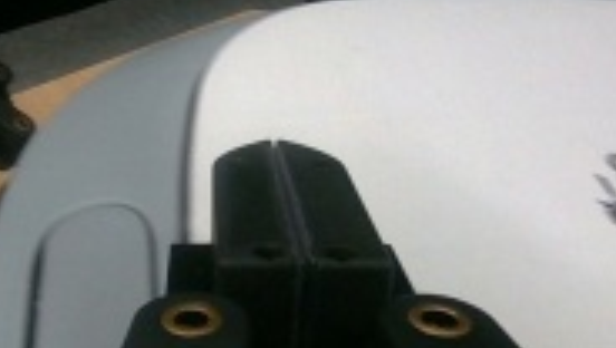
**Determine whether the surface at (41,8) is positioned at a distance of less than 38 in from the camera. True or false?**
false

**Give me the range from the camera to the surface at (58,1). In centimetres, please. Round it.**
149 cm.

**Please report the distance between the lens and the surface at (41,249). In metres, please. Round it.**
I'd estimate 0.12 m.

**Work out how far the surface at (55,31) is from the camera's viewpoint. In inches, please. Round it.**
Approximately 60 in.

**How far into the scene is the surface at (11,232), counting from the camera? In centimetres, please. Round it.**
Around 13 cm.

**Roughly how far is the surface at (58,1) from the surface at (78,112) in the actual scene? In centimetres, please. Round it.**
Roughly 147 cm.

